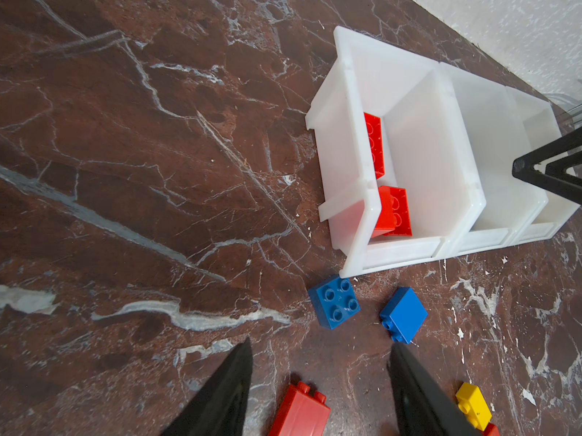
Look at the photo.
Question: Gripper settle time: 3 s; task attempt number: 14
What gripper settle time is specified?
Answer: 3 s

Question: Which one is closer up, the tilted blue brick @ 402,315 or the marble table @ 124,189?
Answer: Of the marble table @ 124,189 and the tilted blue brick @ 402,315, the one nearer the lens is the marble table.

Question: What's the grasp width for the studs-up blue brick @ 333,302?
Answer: The studs-up blue brick @ 333,302 is roughly 4 centimeters across.

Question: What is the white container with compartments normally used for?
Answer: Sorting and storing small items

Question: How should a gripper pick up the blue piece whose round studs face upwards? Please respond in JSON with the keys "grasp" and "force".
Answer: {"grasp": "pinch two opposite sides from above", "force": "gentle but firm"}

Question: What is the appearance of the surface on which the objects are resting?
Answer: Dark reddish-brown marble pattern with pale veins

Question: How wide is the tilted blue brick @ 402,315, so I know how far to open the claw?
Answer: Measured across, the tilted blue brick @ 402,315 comes to 4 centimeters.

